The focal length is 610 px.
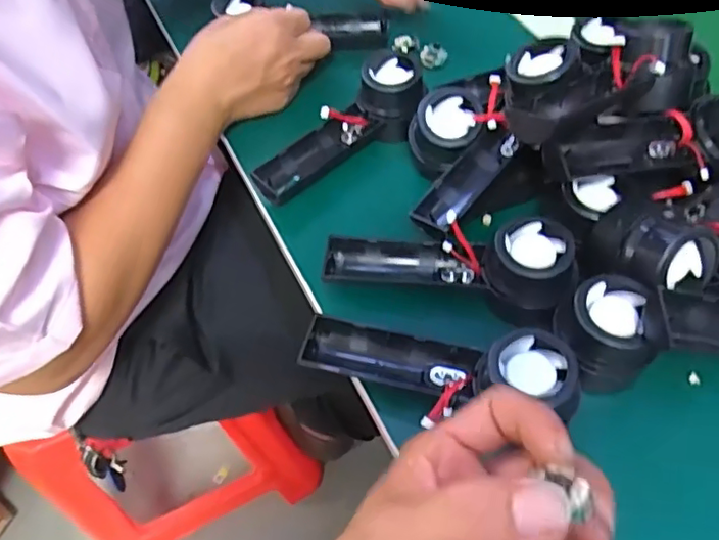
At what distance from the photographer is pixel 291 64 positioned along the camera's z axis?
0.50 metres

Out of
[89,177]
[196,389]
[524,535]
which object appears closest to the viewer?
[524,535]

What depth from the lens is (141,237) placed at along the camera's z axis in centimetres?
44.6

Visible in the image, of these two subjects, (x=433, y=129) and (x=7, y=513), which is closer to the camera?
(x=433, y=129)

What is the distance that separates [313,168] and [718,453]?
33.2 cm

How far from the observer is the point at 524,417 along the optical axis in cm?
23.6

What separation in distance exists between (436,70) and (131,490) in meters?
0.84

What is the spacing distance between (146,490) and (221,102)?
789mm

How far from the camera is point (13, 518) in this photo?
1029 millimetres

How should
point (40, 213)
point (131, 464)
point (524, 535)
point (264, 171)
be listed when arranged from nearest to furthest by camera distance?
point (524, 535), point (40, 213), point (264, 171), point (131, 464)

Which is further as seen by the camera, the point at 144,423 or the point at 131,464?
the point at 131,464

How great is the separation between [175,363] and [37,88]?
11.17 inches

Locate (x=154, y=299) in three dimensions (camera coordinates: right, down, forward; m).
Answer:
(-0.186, 0.026, 0.552)

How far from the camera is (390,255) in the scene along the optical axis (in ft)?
1.39

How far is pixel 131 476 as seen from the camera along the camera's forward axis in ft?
3.30

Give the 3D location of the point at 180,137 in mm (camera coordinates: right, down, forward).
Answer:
(-137, -101, 464)

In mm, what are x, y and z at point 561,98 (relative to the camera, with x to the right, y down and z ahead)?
(127, -108, 388)

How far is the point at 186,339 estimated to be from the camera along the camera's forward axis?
560mm

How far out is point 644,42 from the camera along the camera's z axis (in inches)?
15.80

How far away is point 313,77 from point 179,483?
805mm

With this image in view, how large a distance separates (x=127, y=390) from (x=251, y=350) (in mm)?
122

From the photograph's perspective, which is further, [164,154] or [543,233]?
[164,154]

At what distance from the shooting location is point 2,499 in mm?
1018
